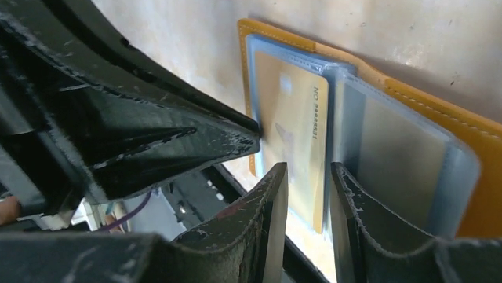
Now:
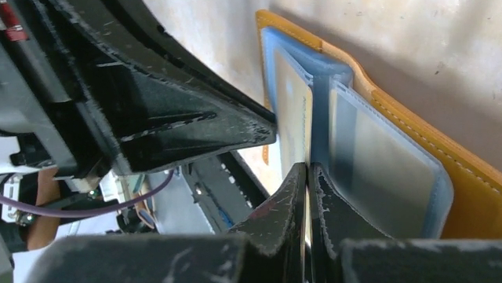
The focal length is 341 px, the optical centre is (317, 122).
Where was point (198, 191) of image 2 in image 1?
[182, 210]
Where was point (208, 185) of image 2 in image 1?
[192, 203]
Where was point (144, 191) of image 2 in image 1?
[119, 213]
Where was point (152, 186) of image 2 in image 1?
[128, 209]
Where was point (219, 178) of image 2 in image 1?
[205, 196]
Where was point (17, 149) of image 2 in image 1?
out of view
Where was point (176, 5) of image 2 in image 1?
[149, 17]
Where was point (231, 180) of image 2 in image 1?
[219, 197]
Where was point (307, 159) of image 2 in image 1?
moved
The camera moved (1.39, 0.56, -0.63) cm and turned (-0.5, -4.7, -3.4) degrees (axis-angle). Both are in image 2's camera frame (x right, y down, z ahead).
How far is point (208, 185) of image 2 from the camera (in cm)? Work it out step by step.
Match in image 1: (192, 203)
Lens distortion: small
With the camera's turn undone = (192, 203) rotated by (0.5, 4.7, 3.4) degrees = (219, 191)
Parallax in x = 219 - 208 = 11 px
Pixels from centre = 219 - 317 = -98 px
Depth = (focal length * move right - pixels from centre * move ahead) / parallax = (341 * 1.39 - (-98) * (-0.63)) / 11 = (473.99 - 61.74) / 11 = 412.25 / 11 = 37.5 cm
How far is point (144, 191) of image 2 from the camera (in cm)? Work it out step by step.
Match in image 1: (119, 213)
Lens distortion: small
With the camera's turn undone = (119, 213) rotated by (0.5, 4.7, 3.4) degrees = (150, 195)
Parallax in x = 150 - 144 = 6 px, too small to triangulate
Estimated depth ~ 79.1 cm
